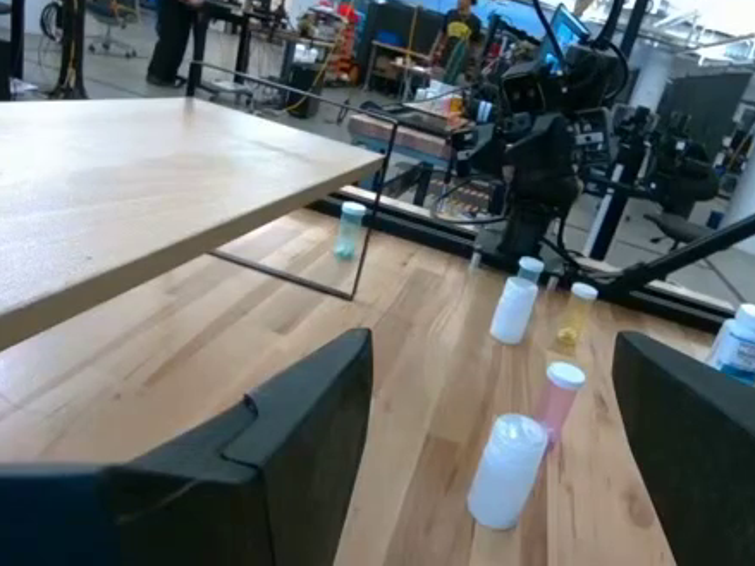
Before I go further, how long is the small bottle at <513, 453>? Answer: It's about 6.7 cm long.
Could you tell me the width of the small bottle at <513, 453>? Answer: Something like 3.2 cm.
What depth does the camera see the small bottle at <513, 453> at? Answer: Roughly 30.8 cm from the viewpoint.
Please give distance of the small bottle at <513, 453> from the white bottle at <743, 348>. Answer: Roughly 39.7 cm.
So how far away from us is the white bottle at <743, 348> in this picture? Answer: Looks like 59.2 cm.
